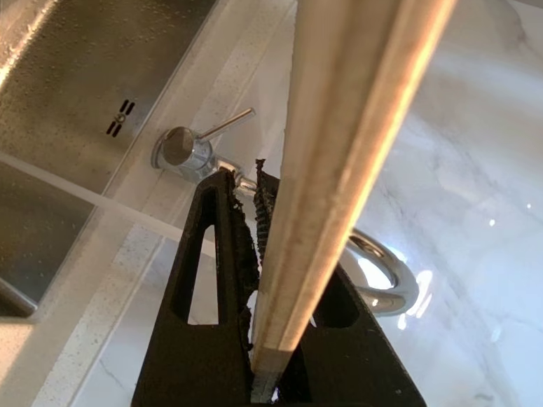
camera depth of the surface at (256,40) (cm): 62.5
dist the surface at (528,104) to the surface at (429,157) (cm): 21.1
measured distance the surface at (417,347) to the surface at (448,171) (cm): 23.1
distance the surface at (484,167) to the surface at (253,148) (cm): 31.3
